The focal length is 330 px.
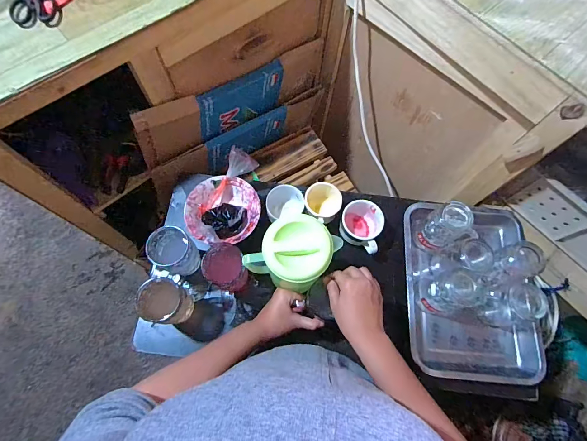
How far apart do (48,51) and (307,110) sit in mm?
630

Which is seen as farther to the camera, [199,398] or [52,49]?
[52,49]

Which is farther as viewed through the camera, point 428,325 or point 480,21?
point 428,325

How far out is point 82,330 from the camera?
1.41m

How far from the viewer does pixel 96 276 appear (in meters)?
1.47

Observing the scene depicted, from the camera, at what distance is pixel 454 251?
64.6cm

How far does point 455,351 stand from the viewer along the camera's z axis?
2.157 ft

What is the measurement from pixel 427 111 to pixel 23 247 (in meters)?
1.80

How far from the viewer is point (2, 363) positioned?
4.535 feet

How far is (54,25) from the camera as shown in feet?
1.71

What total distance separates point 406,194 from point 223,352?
77.3 cm

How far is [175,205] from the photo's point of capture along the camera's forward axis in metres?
0.75

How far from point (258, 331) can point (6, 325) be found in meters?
1.52

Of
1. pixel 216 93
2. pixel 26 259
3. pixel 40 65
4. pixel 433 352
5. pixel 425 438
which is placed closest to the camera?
pixel 425 438

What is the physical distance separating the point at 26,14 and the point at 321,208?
61.0 cm

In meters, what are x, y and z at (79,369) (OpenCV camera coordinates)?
(-0.899, 0.626, 1.365)

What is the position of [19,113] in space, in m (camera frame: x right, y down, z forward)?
(-0.427, -0.166, 0.507)

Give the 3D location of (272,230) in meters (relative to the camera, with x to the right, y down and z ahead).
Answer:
(-0.033, 0.016, 0.517)

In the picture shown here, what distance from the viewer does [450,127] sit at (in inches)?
31.91

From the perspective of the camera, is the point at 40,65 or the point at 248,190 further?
the point at 248,190

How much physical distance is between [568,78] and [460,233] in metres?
0.30

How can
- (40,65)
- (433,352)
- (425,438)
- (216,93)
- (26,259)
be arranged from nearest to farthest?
1. (425,438)
2. (40,65)
3. (433,352)
4. (216,93)
5. (26,259)

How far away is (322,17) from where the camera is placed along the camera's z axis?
80.8 cm
